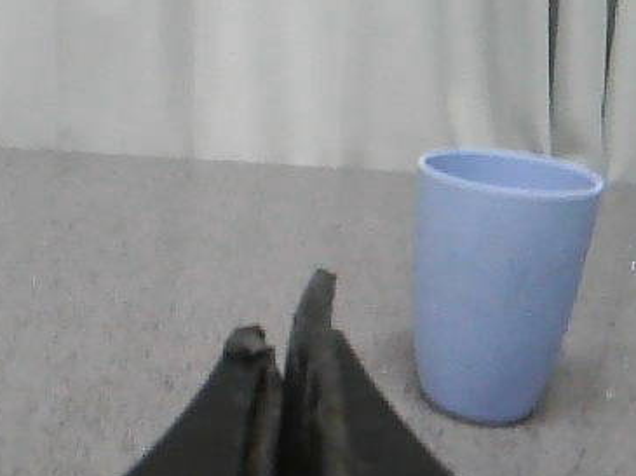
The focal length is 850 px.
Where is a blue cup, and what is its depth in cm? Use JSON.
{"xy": [506, 217], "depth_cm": 34.0}
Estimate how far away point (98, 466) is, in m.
0.325
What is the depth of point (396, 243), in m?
0.613
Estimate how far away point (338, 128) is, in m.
0.808
